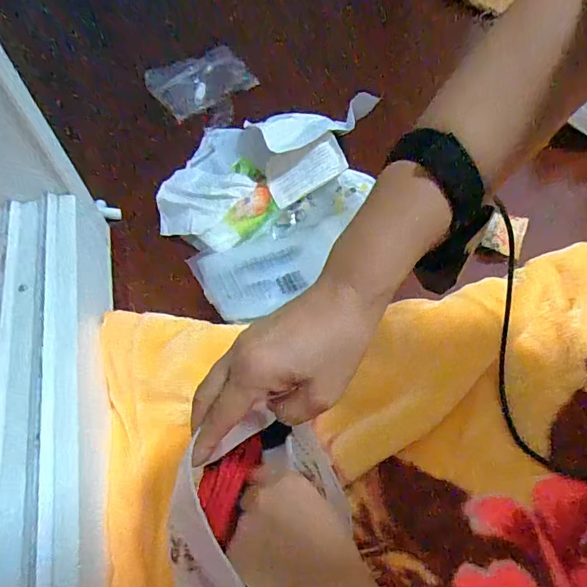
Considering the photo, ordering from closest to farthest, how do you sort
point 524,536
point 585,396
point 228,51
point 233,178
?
point 524,536
point 585,396
point 233,178
point 228,51

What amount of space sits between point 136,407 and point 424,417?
283mm

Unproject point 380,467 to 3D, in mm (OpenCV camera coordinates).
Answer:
(80, 158, 394)

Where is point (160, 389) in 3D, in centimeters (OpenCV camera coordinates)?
(-13.1, 9.9, 47.2)

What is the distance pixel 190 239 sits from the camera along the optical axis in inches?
25.84

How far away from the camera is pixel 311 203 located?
65.1 cm

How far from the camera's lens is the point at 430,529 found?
354mm

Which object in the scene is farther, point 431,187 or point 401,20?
point 401,20

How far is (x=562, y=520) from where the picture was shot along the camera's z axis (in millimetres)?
349

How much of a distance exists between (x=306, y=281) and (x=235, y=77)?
0.552 metres

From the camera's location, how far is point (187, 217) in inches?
25.94

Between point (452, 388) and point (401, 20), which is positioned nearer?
point (452, 388)

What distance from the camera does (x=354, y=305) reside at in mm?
271

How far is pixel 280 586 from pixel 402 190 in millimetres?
237

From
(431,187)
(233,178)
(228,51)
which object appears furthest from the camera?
(228,51)

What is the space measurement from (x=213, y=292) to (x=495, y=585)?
1.394 feet

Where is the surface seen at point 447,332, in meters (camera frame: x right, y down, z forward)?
(0.161, 0.041, 0.462)

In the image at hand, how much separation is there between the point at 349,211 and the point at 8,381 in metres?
0.419

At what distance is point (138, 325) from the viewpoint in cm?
51.7

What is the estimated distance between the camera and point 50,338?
1.579ft

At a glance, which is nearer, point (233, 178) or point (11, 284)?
point (11, 284)

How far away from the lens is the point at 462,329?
1.514ft

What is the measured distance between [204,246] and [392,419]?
1.169 feet
